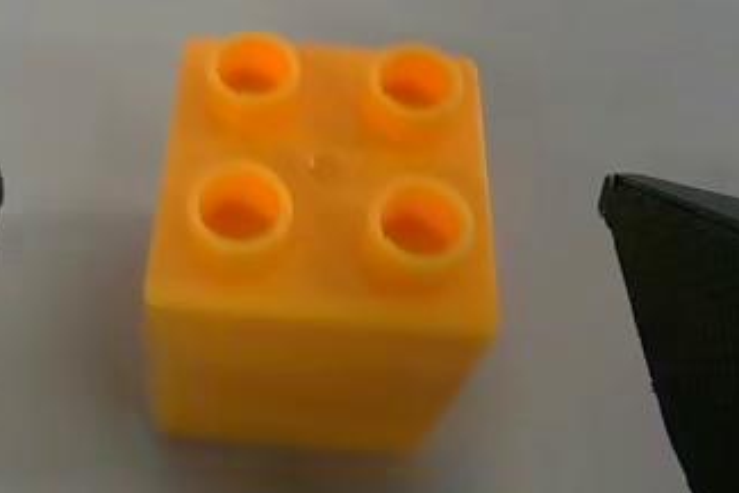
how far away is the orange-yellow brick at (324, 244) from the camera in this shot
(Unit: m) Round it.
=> Approximately 0.09 metres.
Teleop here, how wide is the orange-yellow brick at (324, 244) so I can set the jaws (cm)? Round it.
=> Approximately 3 centimetres.
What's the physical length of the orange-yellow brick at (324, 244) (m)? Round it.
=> Approximately 0.05 metres.
